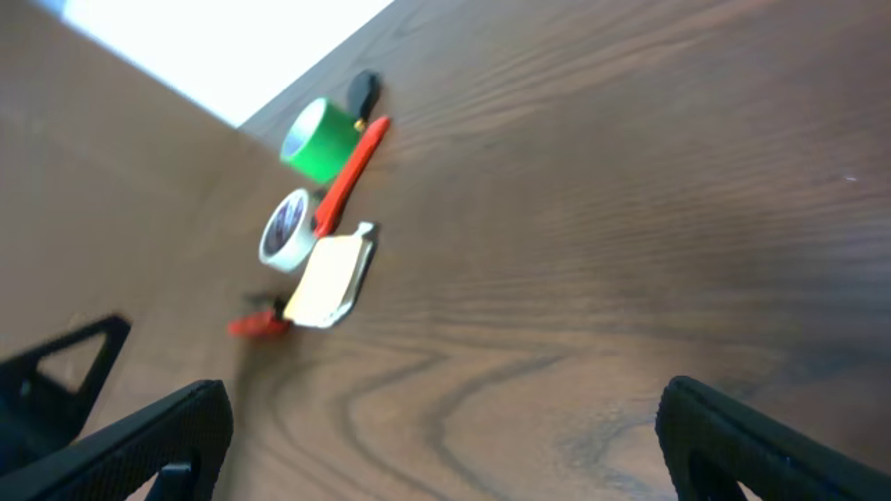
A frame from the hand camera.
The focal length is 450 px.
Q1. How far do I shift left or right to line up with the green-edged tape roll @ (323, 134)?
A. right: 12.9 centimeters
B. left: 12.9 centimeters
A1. B.

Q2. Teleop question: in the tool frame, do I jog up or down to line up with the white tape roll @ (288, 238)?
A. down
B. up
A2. A.

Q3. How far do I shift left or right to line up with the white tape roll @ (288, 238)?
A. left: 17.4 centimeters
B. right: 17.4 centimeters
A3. A.

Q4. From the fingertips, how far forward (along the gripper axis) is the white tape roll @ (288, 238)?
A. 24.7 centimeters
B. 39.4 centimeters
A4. B.

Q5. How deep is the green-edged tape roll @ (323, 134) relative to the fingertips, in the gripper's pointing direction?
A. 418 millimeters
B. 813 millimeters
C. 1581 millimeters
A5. A.

